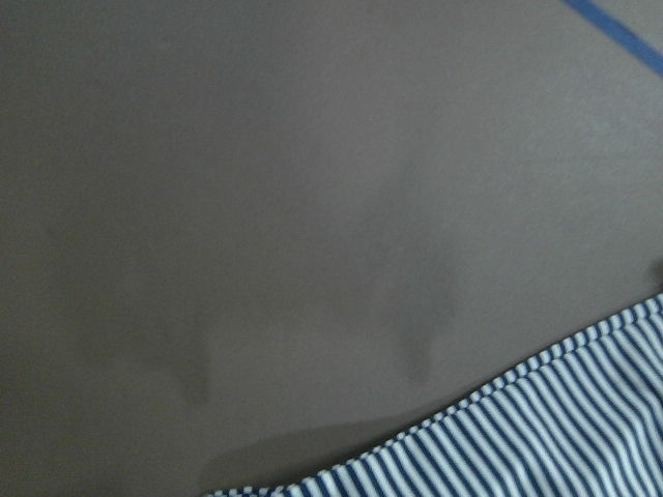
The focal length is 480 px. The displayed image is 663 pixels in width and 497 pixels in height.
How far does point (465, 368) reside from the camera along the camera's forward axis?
0.655 feet

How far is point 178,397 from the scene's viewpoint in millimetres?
186

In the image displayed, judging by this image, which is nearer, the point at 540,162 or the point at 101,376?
the point at 101,376

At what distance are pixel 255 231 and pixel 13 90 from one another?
10.7cm

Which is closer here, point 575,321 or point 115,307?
point 115,307

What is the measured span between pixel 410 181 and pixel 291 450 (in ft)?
0.39

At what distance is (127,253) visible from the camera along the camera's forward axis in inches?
7.34

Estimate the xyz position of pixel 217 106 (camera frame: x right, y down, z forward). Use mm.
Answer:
(-46, -58, 192)

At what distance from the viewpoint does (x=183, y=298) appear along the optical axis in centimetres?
18.8

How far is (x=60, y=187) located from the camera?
0.606 ft

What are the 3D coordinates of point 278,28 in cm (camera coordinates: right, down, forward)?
(-2.2, -9.1, 19.6)

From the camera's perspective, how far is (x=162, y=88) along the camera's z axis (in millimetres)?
190

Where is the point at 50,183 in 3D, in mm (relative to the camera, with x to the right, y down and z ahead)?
(-108, -26, 184)

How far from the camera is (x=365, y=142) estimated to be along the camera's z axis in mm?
198

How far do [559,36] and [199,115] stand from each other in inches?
6.22

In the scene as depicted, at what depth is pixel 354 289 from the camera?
19.6cm

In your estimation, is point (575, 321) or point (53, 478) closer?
point (53, 478)

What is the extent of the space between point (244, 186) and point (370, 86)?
66 mm

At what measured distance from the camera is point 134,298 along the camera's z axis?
18.6 centimetres

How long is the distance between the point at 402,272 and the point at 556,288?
6.8cm

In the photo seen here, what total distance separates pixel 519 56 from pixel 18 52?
0.20 metres
